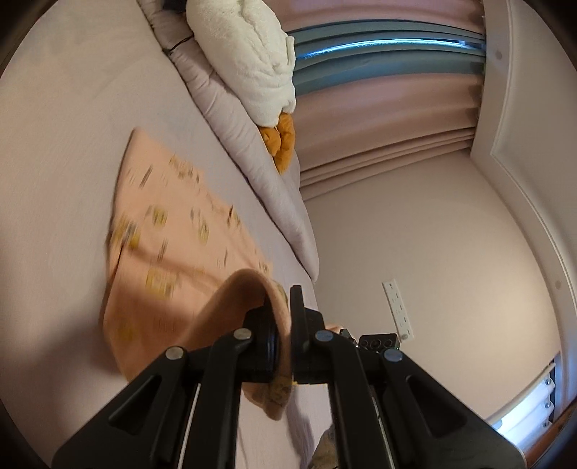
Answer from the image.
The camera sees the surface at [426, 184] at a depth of 1.56 meters.
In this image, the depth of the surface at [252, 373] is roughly 0.07 meters.
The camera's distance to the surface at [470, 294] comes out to 1.05 meters.
